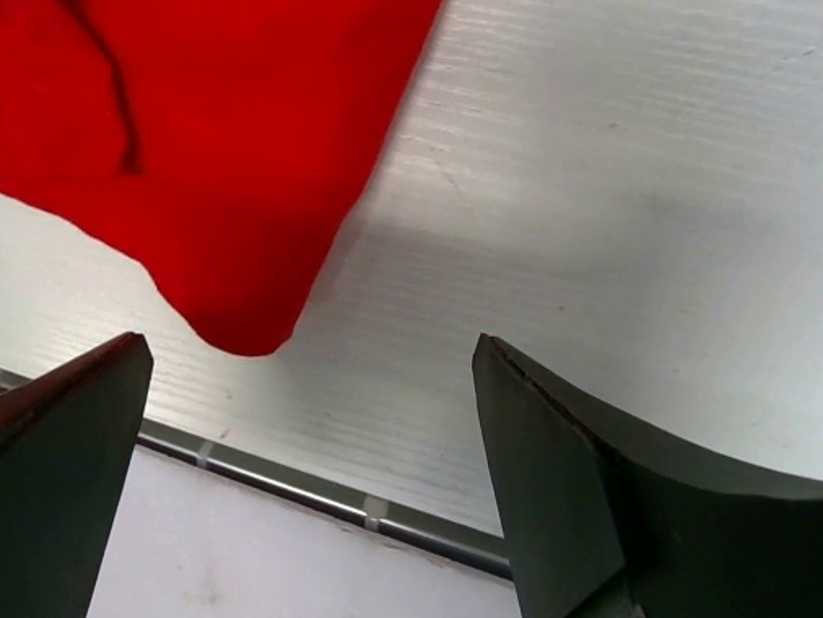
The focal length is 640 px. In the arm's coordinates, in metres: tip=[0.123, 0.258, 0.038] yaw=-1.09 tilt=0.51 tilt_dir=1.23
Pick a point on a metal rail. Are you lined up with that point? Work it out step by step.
Metal rail: pixel (306, 487)
Where the gripper would land: (354, 292)
Gap right in the image ≈ -0.015 m
Gap up in the image ≈ -0.081 m
Image right, in the arm's axes = (cos(yaw), sin(yaw)) = (cos(-1.09), sin(-1.09)) = (0.462, -0.887)
Image up, in the arm's axes = (-sin(yaw), cos(yaw)) = (0.887, 0.462)
Move = gap right × image right + gap up × image up = -0.015 × (0.462, -0.887) + (-0.081) × (0.887, 0.462) = (-0.079, -0.024) m
New position = tip + move = (0.123, 0.258) + (-0.079, -0.024) = (0.044, 0.234) m
Distance to move = √((-0.079)² + (-0.024)²) = 0.083 m
Lined up (within 0.02 m)? 0.083 ≥ 0.02, so no
